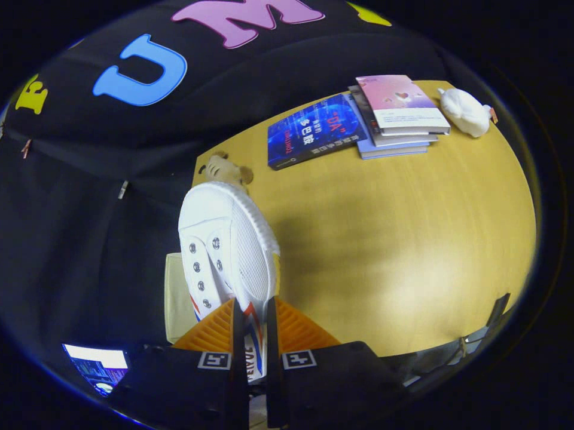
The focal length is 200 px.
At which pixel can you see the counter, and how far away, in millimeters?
[407,239], 330 millimeters

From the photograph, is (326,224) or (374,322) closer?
(374,322)

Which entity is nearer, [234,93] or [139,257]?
[234,93]

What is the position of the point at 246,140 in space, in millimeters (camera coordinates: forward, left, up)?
(674, 143, 320)

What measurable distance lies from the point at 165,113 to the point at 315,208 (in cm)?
72.2

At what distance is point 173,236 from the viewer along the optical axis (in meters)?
1.001

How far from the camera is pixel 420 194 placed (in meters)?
0.337

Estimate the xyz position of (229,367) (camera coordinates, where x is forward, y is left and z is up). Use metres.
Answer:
(0.051, 0.019, -0.068)

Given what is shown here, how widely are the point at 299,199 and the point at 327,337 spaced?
41.5 centimetres

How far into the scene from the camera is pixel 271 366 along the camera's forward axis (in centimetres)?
5.8

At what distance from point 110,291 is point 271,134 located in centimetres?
109.6

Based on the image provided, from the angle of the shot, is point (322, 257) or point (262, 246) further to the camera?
point (322, 257)

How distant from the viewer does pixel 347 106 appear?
0.405m

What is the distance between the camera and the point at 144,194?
3.087 feet

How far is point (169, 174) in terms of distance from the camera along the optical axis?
99.3 centimetres

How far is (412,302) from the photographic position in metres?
0.281

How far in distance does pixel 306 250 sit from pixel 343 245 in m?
0.085

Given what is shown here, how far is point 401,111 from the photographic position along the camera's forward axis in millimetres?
301
